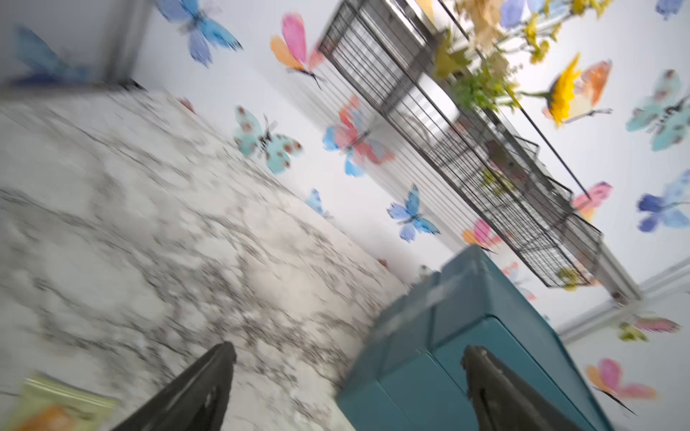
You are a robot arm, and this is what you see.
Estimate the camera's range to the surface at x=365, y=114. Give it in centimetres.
49.0

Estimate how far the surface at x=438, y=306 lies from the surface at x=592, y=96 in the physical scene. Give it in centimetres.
50.0

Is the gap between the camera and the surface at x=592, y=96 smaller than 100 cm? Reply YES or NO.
YES

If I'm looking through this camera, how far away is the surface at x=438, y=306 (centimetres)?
29.7

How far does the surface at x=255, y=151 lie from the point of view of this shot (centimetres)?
51.9

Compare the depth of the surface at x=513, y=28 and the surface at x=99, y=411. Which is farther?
surface at x=513, y=28

